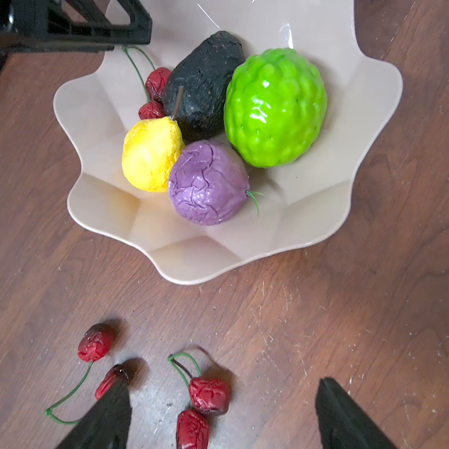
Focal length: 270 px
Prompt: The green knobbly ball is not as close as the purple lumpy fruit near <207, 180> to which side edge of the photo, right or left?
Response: Left.

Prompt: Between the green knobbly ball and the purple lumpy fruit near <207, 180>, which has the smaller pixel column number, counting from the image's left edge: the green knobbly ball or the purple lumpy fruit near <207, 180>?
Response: The purple lumpy fruit.

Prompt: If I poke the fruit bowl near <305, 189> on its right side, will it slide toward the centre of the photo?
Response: Yes.

